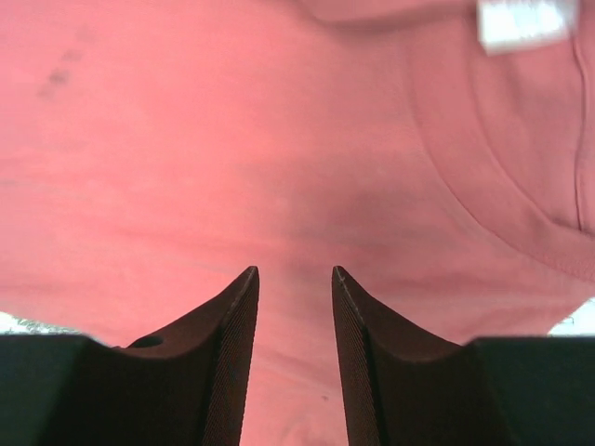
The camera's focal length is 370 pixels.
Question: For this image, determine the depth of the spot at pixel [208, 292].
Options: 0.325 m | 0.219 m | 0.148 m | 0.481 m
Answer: 0.219 m

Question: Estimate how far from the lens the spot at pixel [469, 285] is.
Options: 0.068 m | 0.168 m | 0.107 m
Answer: 0.168 m

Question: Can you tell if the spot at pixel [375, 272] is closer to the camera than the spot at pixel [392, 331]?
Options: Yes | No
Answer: No

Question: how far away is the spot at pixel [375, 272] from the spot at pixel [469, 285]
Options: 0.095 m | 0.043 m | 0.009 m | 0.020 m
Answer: 0.043 m

